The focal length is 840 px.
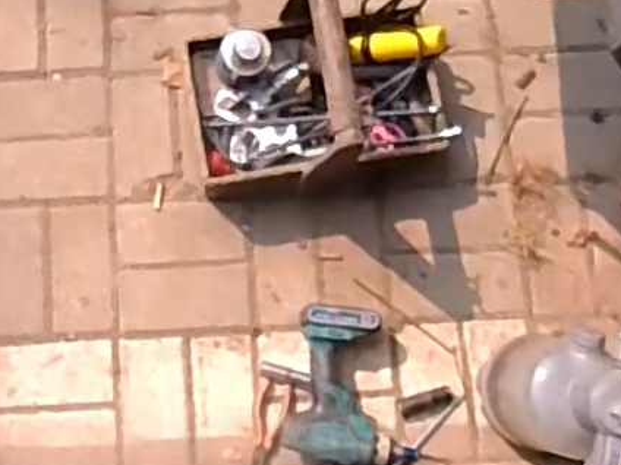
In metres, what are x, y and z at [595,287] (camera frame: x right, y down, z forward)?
(0.391, 0.073, 1.267)

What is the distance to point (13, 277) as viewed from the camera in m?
1.175

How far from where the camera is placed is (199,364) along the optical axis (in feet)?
3.950

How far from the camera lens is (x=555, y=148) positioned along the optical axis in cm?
127.7

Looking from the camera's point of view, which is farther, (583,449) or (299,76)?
(299,76)

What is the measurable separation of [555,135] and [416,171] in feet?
0.677

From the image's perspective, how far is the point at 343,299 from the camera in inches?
48.44

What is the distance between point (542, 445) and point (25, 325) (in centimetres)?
69.4

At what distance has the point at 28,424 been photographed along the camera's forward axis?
3.839ft

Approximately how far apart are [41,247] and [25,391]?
0.669ft

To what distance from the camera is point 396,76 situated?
1161 millimetres

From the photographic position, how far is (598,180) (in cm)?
130.1

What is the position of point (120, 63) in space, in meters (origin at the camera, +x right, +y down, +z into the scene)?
(-0.287, -0.256, 1.235)

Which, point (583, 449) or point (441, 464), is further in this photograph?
point (441, 464)

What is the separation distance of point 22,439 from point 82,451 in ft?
0.283

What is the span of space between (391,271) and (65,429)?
1.689ft

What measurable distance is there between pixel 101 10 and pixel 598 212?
0.791m

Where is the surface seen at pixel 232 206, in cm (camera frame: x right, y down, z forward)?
(-11.4, -3.7, 120.5)

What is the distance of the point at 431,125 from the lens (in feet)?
4.031

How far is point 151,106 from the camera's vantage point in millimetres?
1226
